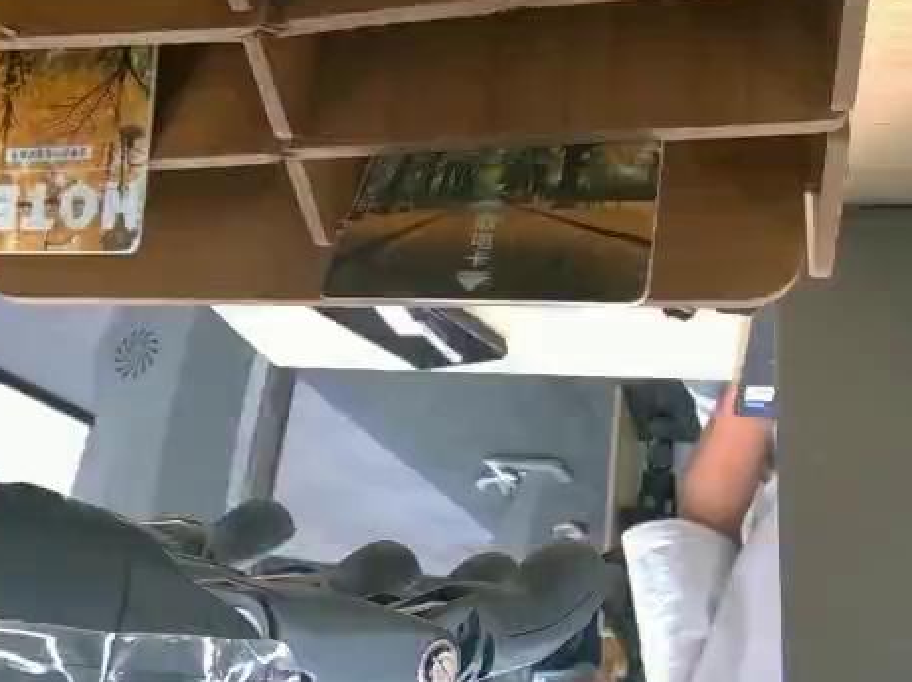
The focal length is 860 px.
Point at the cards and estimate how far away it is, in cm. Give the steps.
Pixel: (491, 220)
Edge pixels: (344, 220), (656, 223)
Size in pixels = √((656 − 344)² + (223 − 220)²) = 312 px
Actual size ≈ 5.3 cm
Distance from the camera = focal length × actual size / size in pixels = 860 × 5.3 / 312 = 14.6 cm
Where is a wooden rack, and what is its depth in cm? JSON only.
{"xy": [746, 115], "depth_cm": 13.9}
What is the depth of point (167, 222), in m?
0.203
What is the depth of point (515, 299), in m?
0.131
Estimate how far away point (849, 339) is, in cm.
30.9
